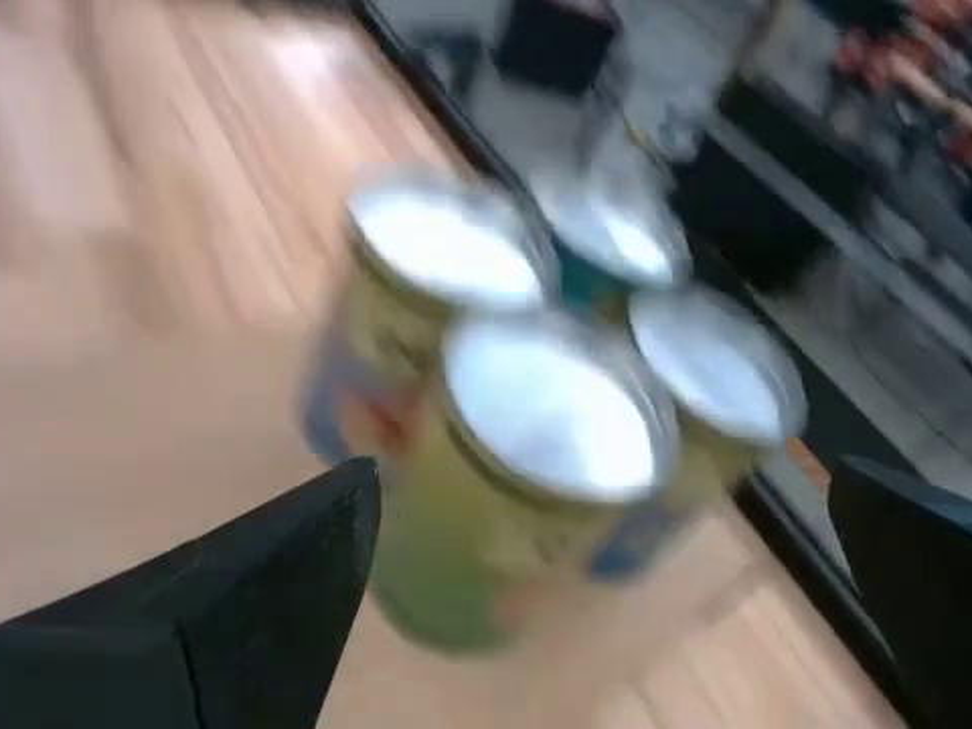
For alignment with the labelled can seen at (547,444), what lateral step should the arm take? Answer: Left by 0.5 in.
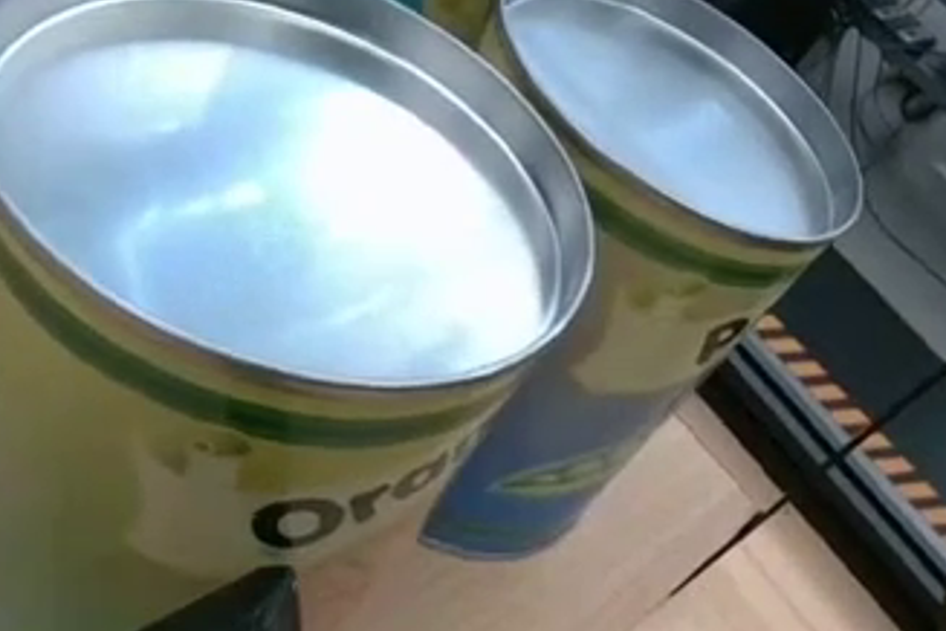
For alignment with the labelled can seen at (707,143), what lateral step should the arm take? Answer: Right by 0.6 in.
